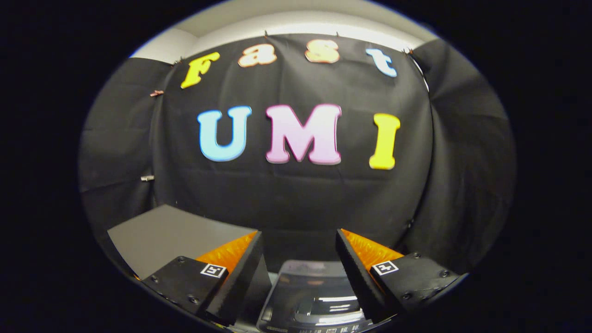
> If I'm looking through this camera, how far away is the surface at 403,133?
0.659 metres.
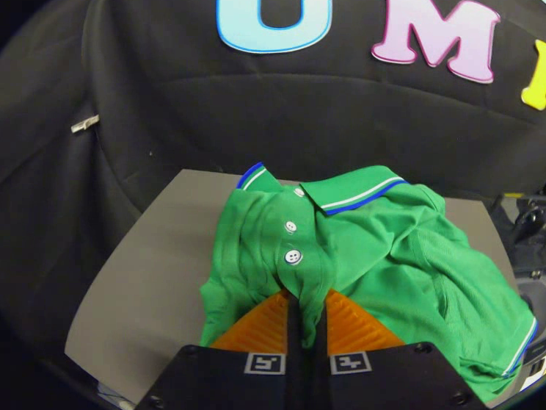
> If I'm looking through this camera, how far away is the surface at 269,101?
0.592 metres.
